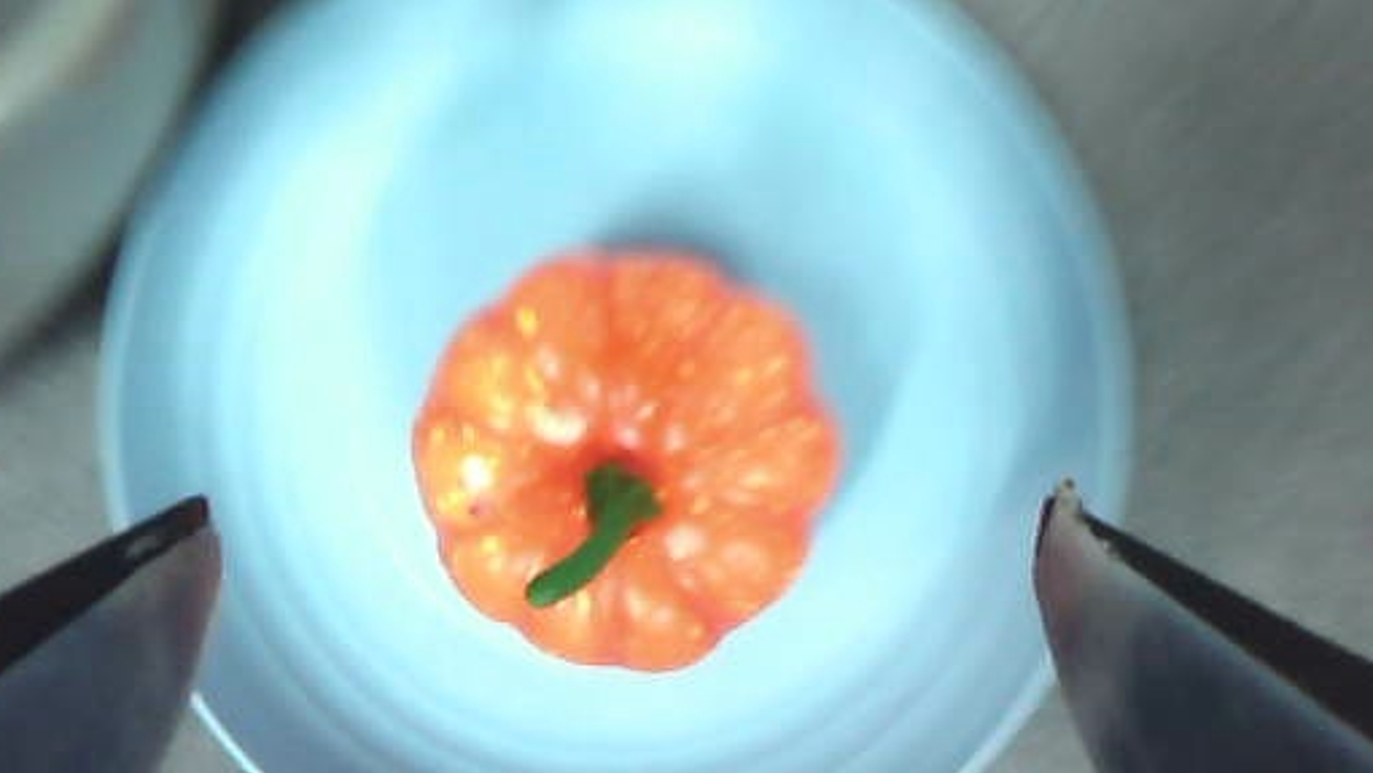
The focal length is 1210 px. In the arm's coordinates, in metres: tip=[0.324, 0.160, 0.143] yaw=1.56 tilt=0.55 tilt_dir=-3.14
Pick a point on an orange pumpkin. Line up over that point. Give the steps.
Orange pumpkin: at (628, 456)
Going straight down, the gripper lands at: (628, 525)
Gap right in the picture ≈ 0.000 m
Gap up in the picture ≈ 0.011 m
Picture right, in the arm's axes = (cos(yaw), sin(yaw)) = (cos(1.56), sin(1.56)) = (0.011, 1.000)
Picture up, in the arm's axes = (-sin(yaw), cos(yaw)) = (-1.000, 0.011)
Move = gap right * picture right + gap up * picture up = 0.000 * (0.011, 1.000) + 0.011 * (-1.000, 0.011) = (-0.011, 0.000) m
New position = tip + move = (0.324, 0.160) + (-0.011, 0.000) = (0.313, 0.160) m
Distance to move = sqrt((-0.011)^2 + 0.000^2) = 0.011 m
Lined up already (within 0.02 m)? 0.011 < 0.02, so yes
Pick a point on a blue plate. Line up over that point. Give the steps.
Blue plate: at (364, 136)
Going straight down, the gripper lands at: (628, 525)
Gap right in the picture ≈ -0.059 m
Gap up in the picture ≈ 0.082 m
Picture right, in the arm's axes = (cos(yaw), sin(yaw)) = (cos(1.56), sin(1.56)) = (0.011, 1.000)
Picture up, in the arm's axes = (-sin(yaw), cos(yaw)) = (-1.000, 0.011)
Move = gap right * picture right + gap up * picture up = -0.059 * (0.011, 1.000) + 0.082 * (-1.000, 0.011) = (-0.083, -0.058) m
New position = tip + move = (0.324, 0.160) + (-0.083, -0.058) = (0.241, 0.102) m
Distance to move = sqrt((-0.083)^2 + (-0.058)^2) = 0.101 m
Lined up already (within 0.02 m)? 0.101 >= 0.02, so no
